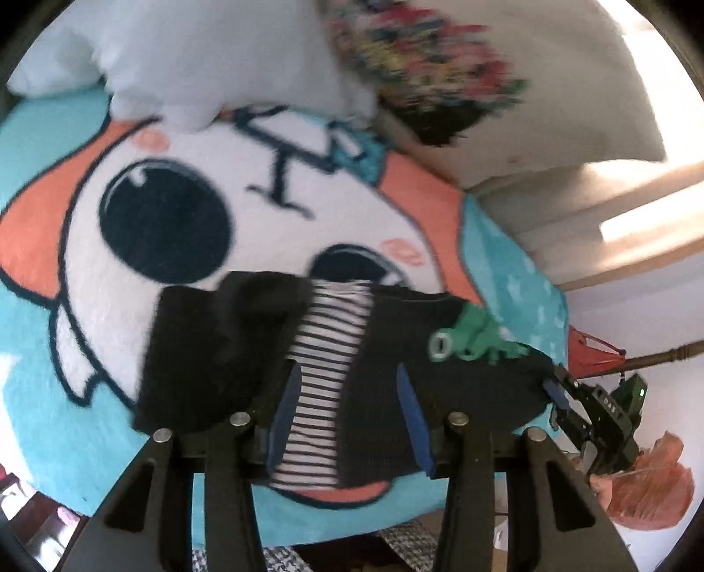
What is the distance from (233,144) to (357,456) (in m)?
0.24

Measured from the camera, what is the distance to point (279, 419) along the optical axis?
0.266 feet

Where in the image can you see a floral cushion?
[423, 66]

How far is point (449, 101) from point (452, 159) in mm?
91

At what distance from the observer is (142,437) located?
10.1 centimetres

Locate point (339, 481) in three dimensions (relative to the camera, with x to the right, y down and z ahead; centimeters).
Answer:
(-0.7, 11.8, 14.4)

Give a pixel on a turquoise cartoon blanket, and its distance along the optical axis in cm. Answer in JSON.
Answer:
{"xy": [132, 229], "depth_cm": 12.0}

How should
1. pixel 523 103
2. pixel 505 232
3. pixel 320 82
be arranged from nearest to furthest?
1. pixel 523 103
2. pixel 320 82
3. pixel 505 232

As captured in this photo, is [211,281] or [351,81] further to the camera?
[351,81]

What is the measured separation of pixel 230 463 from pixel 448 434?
64 millimetres

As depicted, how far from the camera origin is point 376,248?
0.23 meters

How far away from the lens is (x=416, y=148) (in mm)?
251

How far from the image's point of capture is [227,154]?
167 millimetres

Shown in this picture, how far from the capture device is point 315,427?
5.85 inches

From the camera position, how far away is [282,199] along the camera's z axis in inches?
7.35

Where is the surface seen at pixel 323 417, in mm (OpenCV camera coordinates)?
(-16, 74, 153)

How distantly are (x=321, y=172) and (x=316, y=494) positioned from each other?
252mm

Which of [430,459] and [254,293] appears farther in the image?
[254,293]

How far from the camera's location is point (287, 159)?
0.19 metres
